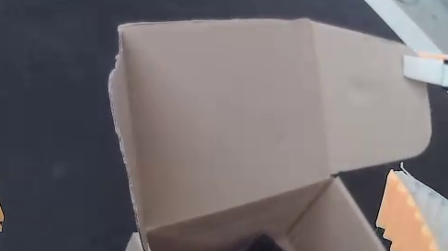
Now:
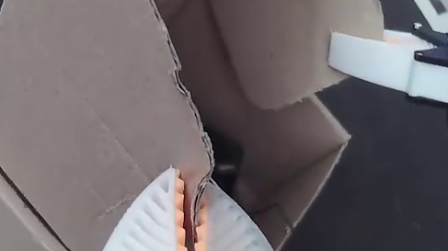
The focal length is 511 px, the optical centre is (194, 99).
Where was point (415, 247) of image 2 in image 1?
out of view
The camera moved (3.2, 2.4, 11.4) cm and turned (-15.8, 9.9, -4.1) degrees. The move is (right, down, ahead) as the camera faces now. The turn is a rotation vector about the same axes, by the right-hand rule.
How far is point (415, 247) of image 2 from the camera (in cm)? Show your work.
In image 1: out of view, so can't triangulate
Estimated depth ~ 40.0 cm
